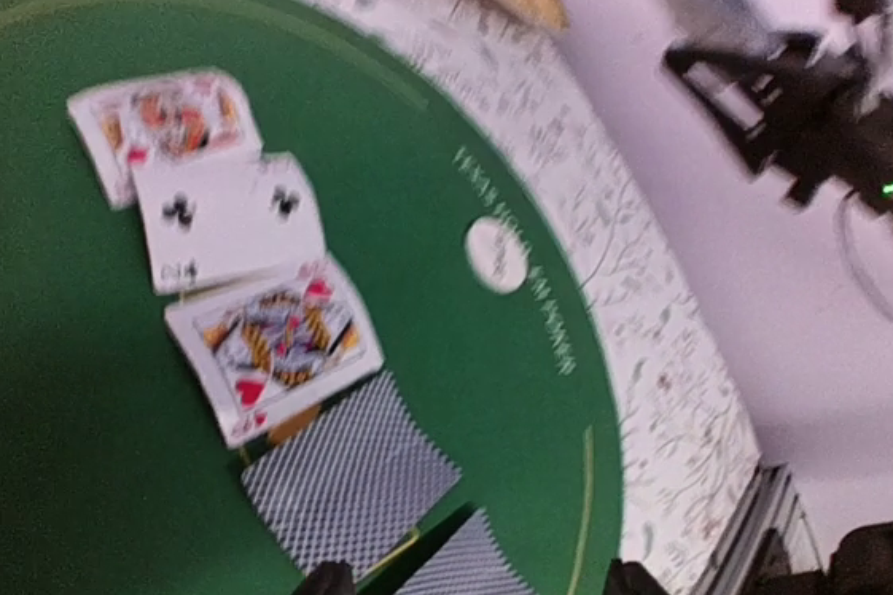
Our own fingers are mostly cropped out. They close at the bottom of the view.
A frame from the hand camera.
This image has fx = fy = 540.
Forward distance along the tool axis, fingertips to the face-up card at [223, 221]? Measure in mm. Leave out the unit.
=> 144
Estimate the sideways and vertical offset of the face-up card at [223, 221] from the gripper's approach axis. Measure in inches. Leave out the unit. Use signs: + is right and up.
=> (-4.3, 1.3)
